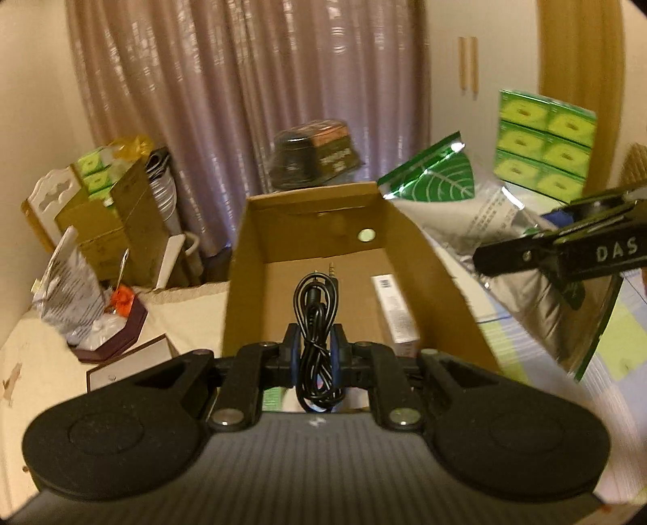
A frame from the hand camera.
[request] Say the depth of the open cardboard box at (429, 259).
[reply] Approximately 31.0 cm.
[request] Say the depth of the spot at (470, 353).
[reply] Approximately 22.6 cm.
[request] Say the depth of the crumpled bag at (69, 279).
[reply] Approximately 68.7 cm.
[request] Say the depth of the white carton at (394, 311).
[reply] Approximately 33.0 cm.
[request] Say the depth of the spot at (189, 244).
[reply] Approximately 146.6 cm.
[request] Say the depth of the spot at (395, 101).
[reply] Approximately 134.5 cm.
